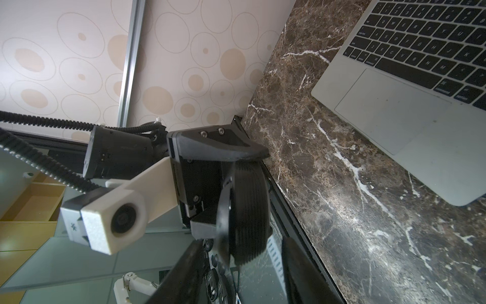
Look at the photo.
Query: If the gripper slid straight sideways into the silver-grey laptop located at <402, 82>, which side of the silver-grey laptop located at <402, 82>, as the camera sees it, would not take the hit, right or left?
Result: Right.
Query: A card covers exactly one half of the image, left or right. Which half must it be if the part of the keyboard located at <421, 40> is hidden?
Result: Right.
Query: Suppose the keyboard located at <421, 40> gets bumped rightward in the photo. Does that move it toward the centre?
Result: No.
